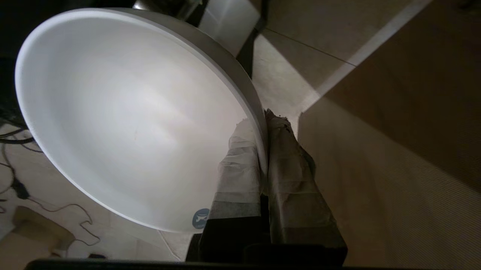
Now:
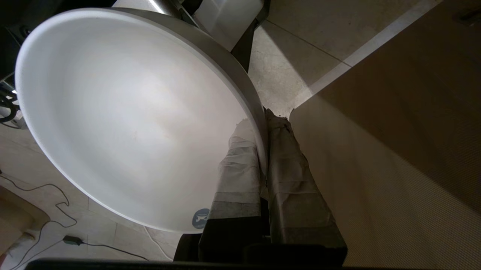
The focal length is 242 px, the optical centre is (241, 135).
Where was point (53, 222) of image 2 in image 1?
[78, 241]
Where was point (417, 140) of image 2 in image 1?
[424, 131]
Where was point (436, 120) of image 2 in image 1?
[442, 110]
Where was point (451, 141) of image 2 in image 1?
[458, 129]
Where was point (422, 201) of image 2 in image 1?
[433, 192]
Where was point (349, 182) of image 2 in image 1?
[360, 180]
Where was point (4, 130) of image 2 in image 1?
[30, 154]
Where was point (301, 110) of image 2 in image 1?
[309, 114]
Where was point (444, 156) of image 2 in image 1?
[453, 145]
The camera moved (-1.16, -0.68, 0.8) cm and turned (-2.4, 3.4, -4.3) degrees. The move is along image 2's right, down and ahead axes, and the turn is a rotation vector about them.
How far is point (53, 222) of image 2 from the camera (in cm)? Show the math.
Match in image 1: (78, 241)
Lens distortion: small
With the camera's turn undone = (78, 241) rotated by (2.4, -3.4, 4.3) degrees = (52, 220)
Disparity in y = 220 - 222 = -2 px, too small to triangulate
Estimated depth ≈ 133.5 cm
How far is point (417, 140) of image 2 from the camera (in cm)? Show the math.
Match in image 1: (424, 131)
Lens distortion: small
With the camera's turn undone = (424, 131) rotated by (2.4, -3.4, 4.3) degrees = (403, 134)
Disparity in x = 403 - 417 = -14 px
Pixels from centre = 403 - 241 = 162 px
Depth = (focal length × move right - pixels from centre × move ahead) / disparity = (242 × (-1.16) - 162 × 0.8) / (-14) = (-280.72 - 129.6) / (-14) = -410.32 / (-14) = 29.3 cm
